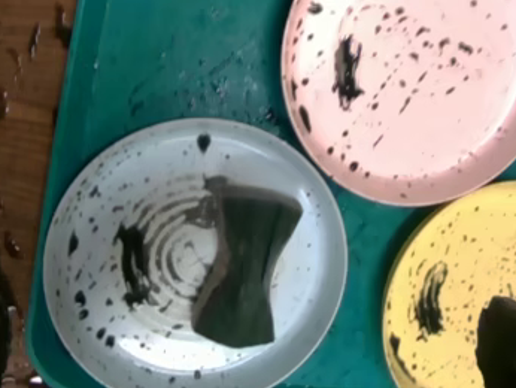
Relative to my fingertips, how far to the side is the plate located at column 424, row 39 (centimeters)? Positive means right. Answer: +11.5
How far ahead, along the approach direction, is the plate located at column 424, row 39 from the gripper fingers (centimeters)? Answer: 23.8
